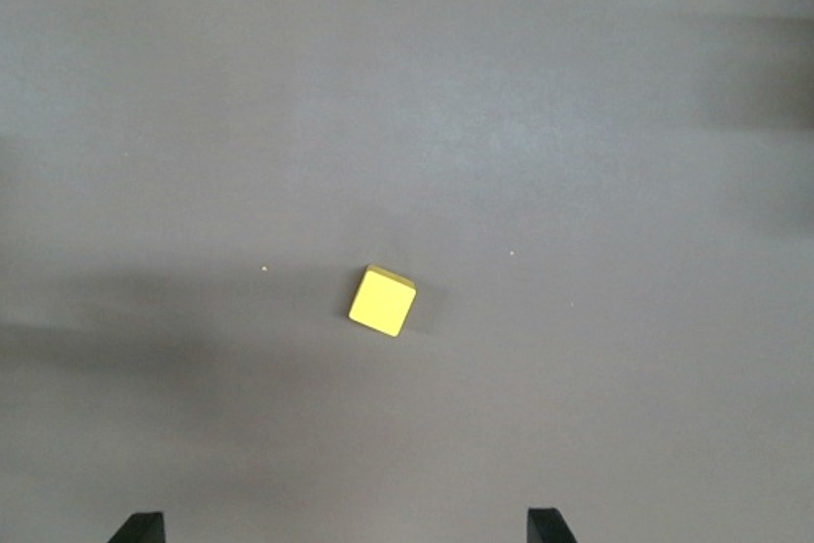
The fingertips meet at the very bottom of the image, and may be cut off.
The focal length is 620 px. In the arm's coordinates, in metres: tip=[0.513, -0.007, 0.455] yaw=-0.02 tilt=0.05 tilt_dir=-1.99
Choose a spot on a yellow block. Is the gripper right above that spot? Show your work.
Yellow block: pixel (381, 304)
Going straight down, the gripper lands at: (381, 290)
Gap right in the picture ≈ 0.000 m
Gap up in the picture ≈ -0.013 m
Picture right, in the arm's axes = (cos(yaw), sin(yaw)) = (cos(-0.02), sin(-0.02)) = (1.000, -0.020)
Picture up, in the arm's axes = (-sin(yaw), cos(yaw)) = (0.020, 1.000)
Move = gap right × picture right + gap up × picture up = 0.000 × (1.000, -0.020) + (-0.013) × (0.020, 1.000) = (0.000, -0.013) m
Goal = tip + move = (0.513, -0.007) + (0.000, -0.013) = (0.513, -0.020) m
Distance to move = √(0.000² + (-0.013)²) = 0.013 m
Lined up (within 0.02 m)? 0.013 < 0.02, so yes
